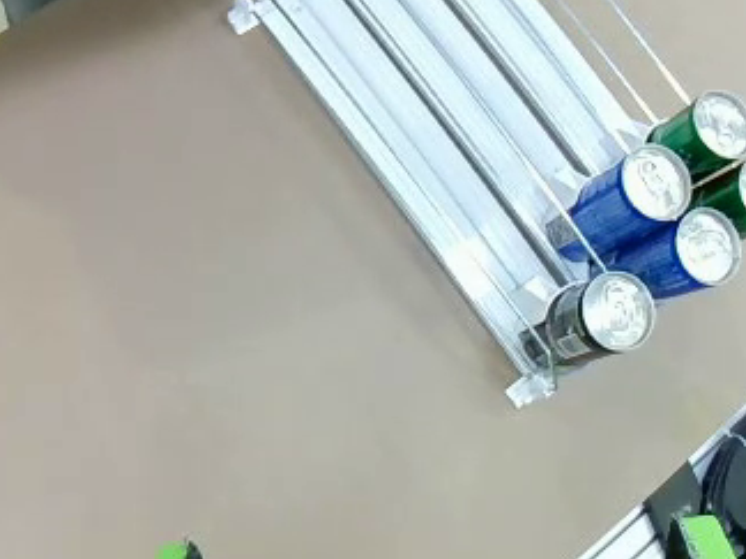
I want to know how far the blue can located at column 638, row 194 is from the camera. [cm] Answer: About 51 centimeters.
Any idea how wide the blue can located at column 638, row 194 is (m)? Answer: About 0.05 meters.
